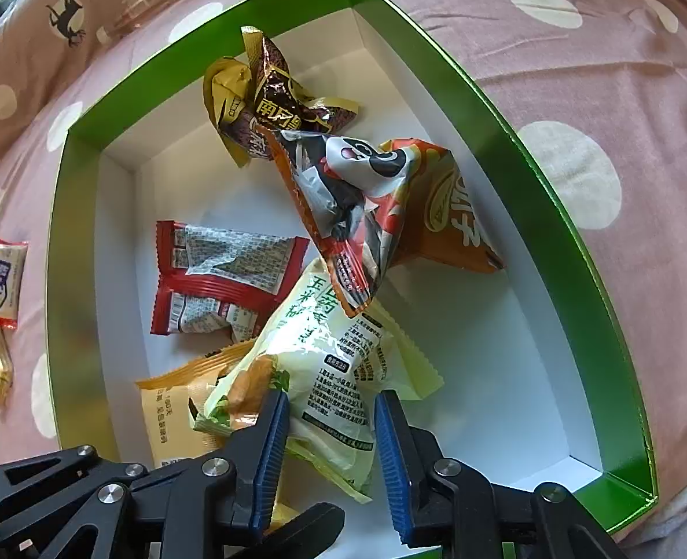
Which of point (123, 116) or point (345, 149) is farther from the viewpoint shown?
point (123, 116)

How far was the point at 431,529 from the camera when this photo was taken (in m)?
0.060

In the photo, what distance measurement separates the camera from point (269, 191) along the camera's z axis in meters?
0.188

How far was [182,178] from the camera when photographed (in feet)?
0.688

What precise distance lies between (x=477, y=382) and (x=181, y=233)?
15.6 centimetres

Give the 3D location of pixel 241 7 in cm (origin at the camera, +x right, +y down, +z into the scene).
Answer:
(-5.4, -15.2, 14.9)

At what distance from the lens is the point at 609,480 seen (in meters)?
0.079

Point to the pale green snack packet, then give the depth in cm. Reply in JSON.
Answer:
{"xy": [336, 369], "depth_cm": 11.4}

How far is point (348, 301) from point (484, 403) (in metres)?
0.078

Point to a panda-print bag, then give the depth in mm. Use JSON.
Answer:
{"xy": [366, 184], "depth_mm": 106}

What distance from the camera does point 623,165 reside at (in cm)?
14.8

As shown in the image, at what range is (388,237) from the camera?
0.099 m

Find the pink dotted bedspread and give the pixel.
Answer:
[625, 86]

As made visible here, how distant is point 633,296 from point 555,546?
0.448 ft

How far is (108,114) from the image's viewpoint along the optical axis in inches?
6.80

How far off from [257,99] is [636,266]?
202 mm

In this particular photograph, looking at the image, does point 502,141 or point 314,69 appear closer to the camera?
point 502,141

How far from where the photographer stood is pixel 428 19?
0.203 m

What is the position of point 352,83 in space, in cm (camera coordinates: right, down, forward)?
(0.6, -12.0, 19.5)

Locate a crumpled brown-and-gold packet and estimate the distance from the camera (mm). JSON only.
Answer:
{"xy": [267, 92], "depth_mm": 150}

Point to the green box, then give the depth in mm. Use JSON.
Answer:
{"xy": [557, 236], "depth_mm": 85}

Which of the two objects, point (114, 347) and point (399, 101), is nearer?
point (114, 347)
